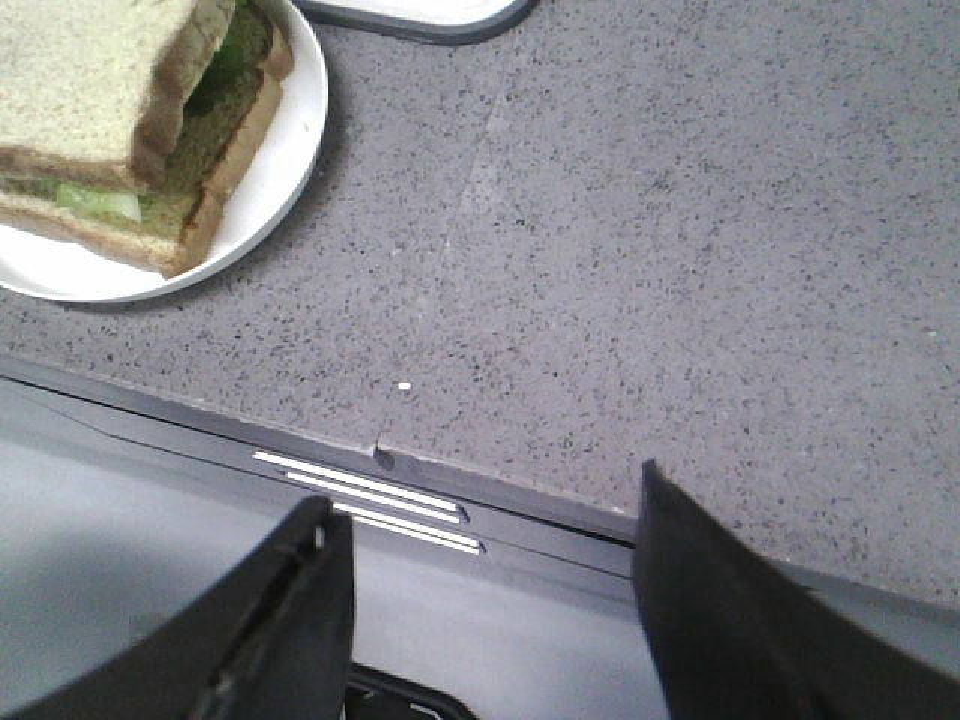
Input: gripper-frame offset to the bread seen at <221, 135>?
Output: Left: 11.5 centimeters, up: 4.2 centimeters, forward: 23.4 centimeters
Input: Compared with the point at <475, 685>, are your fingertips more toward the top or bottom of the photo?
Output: Top
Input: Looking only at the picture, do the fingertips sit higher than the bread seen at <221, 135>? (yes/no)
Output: No
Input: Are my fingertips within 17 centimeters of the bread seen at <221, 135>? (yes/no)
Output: No
